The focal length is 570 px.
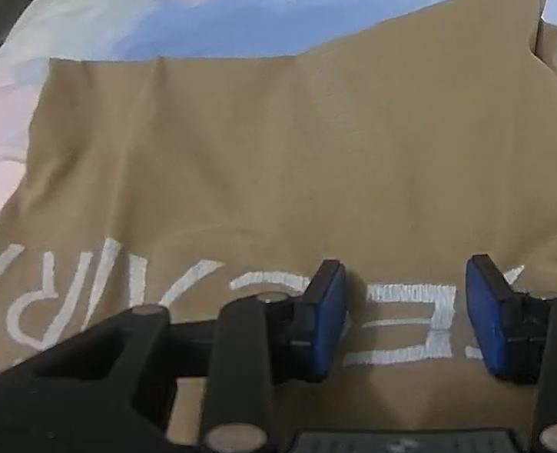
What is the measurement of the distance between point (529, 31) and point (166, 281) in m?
0.143

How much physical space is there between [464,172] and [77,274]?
135 mm

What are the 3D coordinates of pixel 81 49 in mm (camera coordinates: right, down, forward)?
(-159, -130, 416)

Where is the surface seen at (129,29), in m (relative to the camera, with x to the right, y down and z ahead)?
(-0.116, -0.140, 0.401)

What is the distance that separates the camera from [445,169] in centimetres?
16.3

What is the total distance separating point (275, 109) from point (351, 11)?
0.125 m

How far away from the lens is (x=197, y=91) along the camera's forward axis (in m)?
0.219

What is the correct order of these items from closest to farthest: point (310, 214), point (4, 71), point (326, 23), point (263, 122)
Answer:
point (310, 214) < point (263, 122) < point (326, 23) < point (4, 71)

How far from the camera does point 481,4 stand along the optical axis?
0.179 metres

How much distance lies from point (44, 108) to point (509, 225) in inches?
7.79

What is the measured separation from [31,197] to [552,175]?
19.4 centimetres

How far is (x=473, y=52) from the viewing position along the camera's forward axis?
0.173 meters

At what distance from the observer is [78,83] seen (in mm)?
244

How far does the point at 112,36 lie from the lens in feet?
1.329

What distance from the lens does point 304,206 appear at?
178mm

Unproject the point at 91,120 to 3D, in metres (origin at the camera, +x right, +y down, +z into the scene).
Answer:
(-0.082, -0.042, 0.236)

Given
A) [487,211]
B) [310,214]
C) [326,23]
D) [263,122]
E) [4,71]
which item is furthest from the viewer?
[4,71]

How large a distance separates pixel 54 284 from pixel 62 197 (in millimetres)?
40

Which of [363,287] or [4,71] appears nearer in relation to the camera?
[363,287]

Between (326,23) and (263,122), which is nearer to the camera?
(263,122)

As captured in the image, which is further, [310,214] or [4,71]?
[4,71]

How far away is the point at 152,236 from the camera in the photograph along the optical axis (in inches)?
7.72

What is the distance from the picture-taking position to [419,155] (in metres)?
0.169
